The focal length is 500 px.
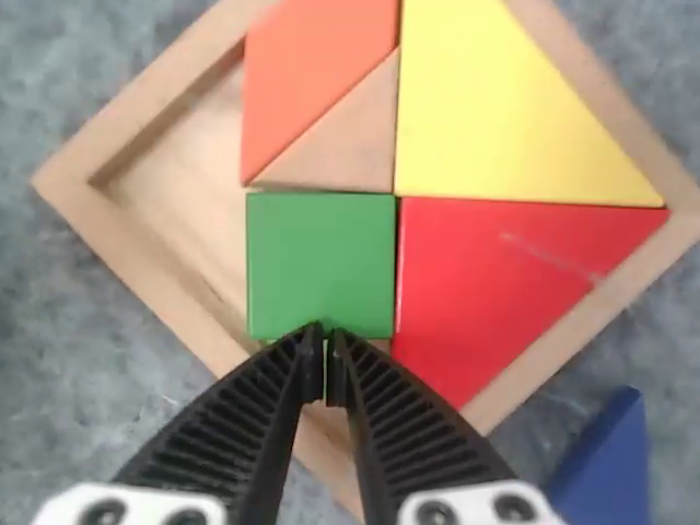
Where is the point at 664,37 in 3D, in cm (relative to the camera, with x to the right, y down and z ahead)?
(8.5, -5.8, 13.2)

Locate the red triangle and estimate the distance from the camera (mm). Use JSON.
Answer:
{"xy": [492, 286], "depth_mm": 125}

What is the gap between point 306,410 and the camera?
0.12 metres

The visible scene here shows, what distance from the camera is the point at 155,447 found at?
8.5 centimetres

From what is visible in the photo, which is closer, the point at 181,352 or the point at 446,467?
the point at 446,467

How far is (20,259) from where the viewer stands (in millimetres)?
127

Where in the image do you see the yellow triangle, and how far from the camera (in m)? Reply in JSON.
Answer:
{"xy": [492, 111], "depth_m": 0.122}

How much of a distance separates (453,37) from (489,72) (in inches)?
0.48

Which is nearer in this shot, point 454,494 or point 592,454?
point 454,494

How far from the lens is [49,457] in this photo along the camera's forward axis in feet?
0.42

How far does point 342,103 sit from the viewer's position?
0.398 ft

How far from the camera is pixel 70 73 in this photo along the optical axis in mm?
126

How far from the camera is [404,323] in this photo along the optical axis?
12.6 centimetres

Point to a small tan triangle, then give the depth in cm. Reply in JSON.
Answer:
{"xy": [345, 143], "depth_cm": 12.2}

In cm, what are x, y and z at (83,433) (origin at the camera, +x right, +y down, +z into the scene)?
(-6.7, 4.6, 12.8)

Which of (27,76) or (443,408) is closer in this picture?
(443,408)

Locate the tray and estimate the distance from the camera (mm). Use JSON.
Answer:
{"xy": [165, 213], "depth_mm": 129}

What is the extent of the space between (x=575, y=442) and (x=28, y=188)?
6.29 inches

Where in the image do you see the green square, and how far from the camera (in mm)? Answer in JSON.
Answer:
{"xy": [322, 263], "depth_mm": 124}

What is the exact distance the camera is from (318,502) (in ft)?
0.44

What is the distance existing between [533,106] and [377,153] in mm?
40

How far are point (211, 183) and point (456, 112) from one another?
6.5 centimetres
